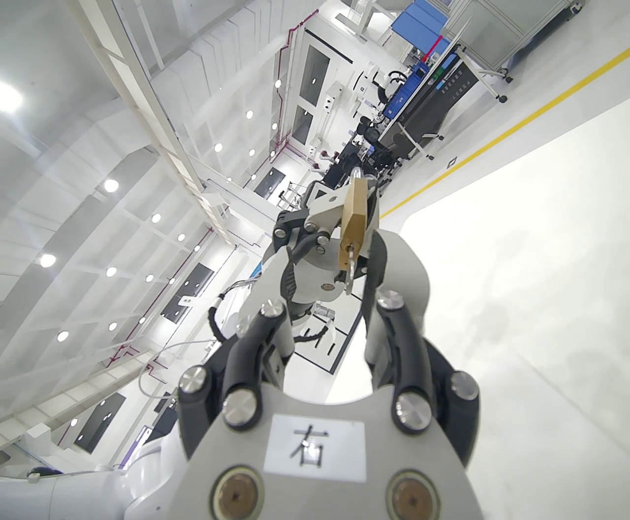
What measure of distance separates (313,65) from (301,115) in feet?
4.461

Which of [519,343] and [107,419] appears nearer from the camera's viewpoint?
[519,343]

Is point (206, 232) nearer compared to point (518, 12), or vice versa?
point (518, 12)

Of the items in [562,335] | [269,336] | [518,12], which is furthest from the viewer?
[518,12]

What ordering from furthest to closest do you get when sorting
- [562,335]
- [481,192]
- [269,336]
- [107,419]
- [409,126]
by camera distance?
[107,419] > [409,126] > [481,192] > [562,335] > [269,336]

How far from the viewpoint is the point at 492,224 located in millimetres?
381

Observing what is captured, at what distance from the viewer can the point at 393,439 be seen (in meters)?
0.060

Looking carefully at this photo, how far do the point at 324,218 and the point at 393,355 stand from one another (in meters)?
0.118

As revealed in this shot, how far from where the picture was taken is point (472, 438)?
6.5cm

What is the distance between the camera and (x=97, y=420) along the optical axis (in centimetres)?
523.9

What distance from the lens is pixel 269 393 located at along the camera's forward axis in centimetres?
7.4

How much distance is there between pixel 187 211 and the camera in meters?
6.202

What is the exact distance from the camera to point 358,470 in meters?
0.055

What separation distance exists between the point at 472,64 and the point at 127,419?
956.0 centimetres

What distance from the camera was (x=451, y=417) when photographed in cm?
6.9

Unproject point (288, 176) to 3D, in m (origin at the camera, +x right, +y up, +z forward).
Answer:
(-0.743, 2.282, 7.572)

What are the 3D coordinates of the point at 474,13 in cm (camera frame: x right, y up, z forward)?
(153.5, 218.7, 196.9)

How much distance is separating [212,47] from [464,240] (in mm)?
4914

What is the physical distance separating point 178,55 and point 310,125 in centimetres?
443.4

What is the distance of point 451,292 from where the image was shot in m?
0.389

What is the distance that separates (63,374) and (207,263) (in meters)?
4.119

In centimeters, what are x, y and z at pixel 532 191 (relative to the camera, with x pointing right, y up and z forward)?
(33.4, 8.3, 33.4)
